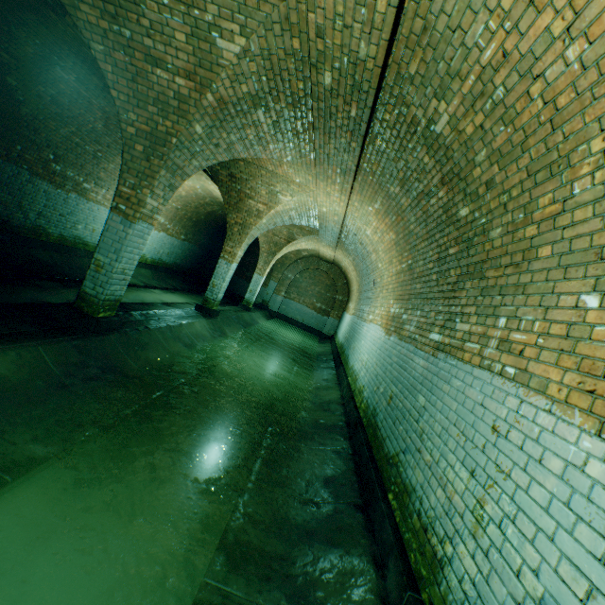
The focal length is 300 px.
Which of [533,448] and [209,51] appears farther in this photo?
[209,51]

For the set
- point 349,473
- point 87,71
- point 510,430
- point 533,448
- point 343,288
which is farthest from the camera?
point 343,288

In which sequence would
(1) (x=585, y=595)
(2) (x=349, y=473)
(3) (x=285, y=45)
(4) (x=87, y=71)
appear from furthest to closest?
(4) (x=87, y=71)
(2) (x=349, y=473)
(3) (x=285, y=45)
(1) (x=585, y=595)

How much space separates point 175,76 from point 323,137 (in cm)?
219

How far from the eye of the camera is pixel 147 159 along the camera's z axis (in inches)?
177

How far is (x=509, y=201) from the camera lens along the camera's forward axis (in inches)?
103

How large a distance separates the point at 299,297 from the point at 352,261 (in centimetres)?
706

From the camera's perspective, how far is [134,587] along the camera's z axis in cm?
210

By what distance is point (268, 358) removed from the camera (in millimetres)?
9664

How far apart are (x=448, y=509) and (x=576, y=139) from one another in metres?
2.67

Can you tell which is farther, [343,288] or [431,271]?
[343,288]

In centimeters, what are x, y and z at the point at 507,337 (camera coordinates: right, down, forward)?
(161, 27, 238)

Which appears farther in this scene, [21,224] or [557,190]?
[21,224]

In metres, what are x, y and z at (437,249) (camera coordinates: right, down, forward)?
(1.91, -0.76, 4.29)

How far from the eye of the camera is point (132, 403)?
3963 millimetres

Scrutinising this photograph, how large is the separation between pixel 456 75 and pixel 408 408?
3.44 meters

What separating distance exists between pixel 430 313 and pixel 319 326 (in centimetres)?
1549

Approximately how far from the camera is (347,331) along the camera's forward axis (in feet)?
42.2

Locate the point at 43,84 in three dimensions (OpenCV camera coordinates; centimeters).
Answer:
(-562, -472, 655)

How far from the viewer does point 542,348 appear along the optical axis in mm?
1991

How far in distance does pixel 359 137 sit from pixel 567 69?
9.30ft

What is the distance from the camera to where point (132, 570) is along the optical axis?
7.22 feet

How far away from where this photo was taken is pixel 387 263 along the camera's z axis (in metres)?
7.49
